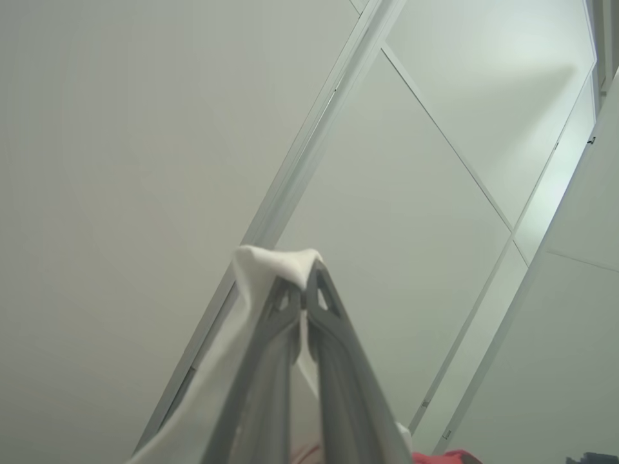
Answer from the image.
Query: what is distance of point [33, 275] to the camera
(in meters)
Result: 0.389 m
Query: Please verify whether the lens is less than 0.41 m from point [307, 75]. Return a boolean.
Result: False
